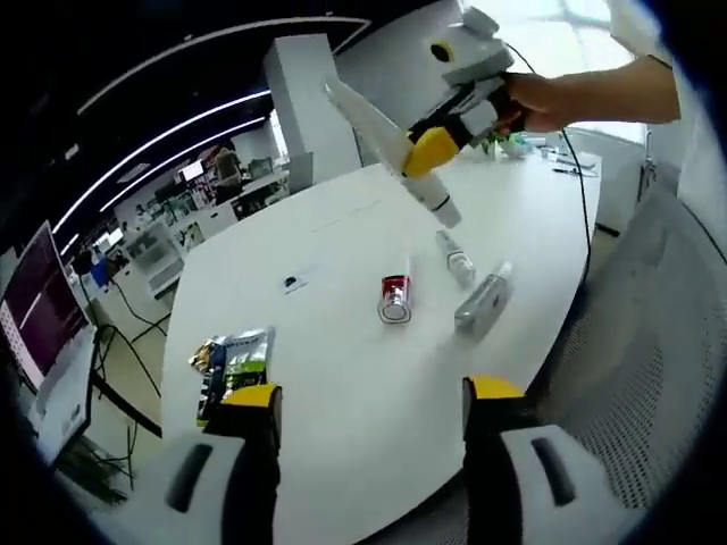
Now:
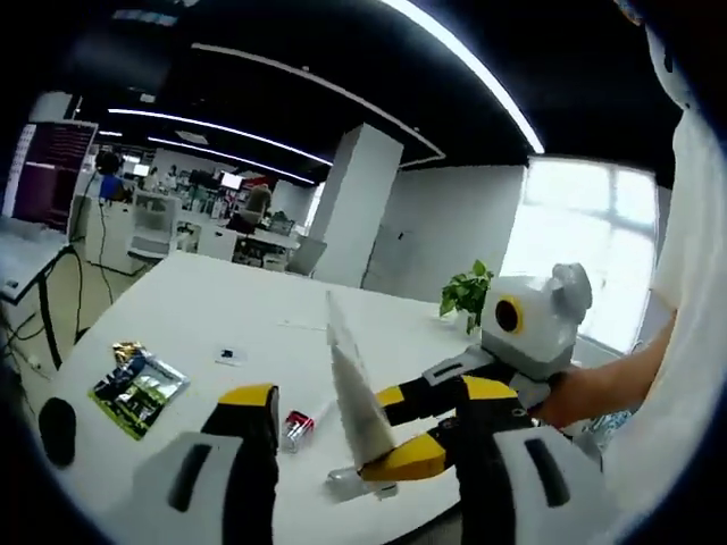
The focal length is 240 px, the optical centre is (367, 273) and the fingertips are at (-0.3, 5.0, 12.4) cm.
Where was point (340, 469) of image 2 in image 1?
[462, 305]
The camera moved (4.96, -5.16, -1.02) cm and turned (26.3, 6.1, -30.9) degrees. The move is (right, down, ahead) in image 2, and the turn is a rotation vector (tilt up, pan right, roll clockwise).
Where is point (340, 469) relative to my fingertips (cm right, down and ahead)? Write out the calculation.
Same point in image 1: (462, 305)
Lens distortion: too large to triangulate
Estimated depth ≈ 21.2 cm
Right of the camera ≈ -3.3 cm
Down from the camera ≈ 23.2 cm
Offset = (right, down, depth) - fingertips = (-3.3, 23.2, 21.2) - (-0.3, 5.0, 12.4) = (-3.0, 18.2, 8.8) cm
Between the fingers? no
